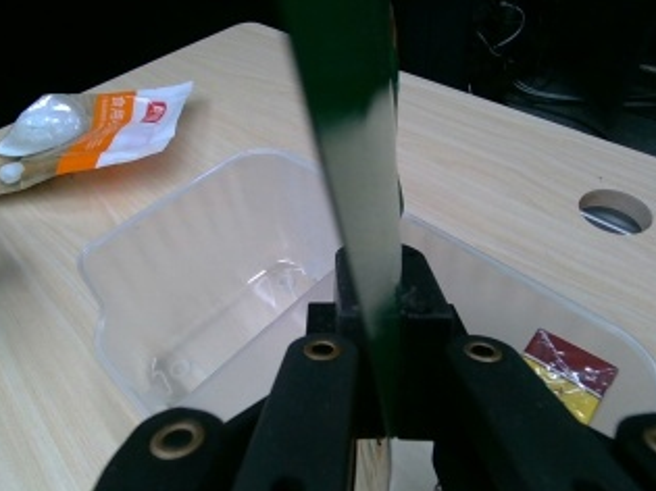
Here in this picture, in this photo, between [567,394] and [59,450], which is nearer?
[567,394]

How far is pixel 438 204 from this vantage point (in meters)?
0.353

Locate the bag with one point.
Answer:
(355, 150)

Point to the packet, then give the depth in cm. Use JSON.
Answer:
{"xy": [78, 136], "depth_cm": 42.0}

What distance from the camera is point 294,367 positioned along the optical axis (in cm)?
6.9

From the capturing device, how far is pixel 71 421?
26.2 centimetres

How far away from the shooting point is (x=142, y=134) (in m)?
0.412

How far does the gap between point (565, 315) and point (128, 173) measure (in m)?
0.377

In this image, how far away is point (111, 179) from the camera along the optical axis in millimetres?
413

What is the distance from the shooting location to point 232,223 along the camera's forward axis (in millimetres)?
284

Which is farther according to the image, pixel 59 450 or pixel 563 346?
pixel 59 450

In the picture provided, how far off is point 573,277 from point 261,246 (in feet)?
0.689

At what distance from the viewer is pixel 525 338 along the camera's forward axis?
20.5 centimetres

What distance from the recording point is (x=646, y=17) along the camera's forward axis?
128.1 cm

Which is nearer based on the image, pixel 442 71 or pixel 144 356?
pixel 144 356

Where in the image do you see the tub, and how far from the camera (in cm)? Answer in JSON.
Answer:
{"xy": [203, 275], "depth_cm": 28.6}

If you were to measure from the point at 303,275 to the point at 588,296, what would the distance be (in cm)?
18.7

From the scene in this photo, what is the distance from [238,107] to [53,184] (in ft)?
0.635

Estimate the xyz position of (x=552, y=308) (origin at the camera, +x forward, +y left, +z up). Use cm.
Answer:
(18.5, -9.2, -2.6)

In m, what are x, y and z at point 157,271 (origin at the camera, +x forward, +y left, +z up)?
(0.260, 0.098, -0.015)
